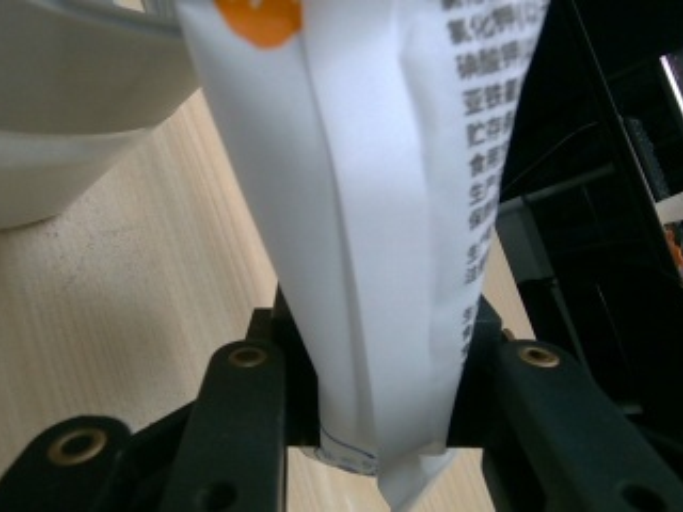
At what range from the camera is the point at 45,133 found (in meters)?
0.090

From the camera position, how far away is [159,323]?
17.0cm

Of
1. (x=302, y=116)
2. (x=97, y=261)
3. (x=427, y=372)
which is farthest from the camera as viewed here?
(x=97, y=261)

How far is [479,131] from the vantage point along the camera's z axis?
5.3 centimetres

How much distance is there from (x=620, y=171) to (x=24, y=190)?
1235 mm

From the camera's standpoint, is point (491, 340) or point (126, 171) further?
point (126, 171)

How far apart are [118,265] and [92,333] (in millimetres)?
27

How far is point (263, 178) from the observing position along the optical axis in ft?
0.178

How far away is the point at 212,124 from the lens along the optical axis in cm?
22.4

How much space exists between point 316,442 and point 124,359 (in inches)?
3.94

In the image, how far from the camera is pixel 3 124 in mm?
82

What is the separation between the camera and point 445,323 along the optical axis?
68 millimetres

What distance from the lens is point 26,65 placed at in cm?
6.9

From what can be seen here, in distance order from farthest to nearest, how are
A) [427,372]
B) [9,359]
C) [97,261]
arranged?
1. [97,261]
2. [9,359]
3. [427,372]

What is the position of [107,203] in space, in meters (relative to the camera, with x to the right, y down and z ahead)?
(-0.087, -0.019, 0.168)

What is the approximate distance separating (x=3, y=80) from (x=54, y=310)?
3.65 inches

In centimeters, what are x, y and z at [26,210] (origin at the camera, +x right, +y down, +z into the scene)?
(-9.0, -1.3, 12.9)

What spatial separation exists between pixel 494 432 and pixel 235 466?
0.155 ft

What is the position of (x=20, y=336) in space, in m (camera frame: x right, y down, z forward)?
(-0.095, 0.024, 0.133)

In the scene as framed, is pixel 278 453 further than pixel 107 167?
No

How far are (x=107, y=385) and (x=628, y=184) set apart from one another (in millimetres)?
1202

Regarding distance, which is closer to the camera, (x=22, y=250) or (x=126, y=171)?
(x=22, y=250)

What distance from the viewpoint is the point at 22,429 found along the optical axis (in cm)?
12.7
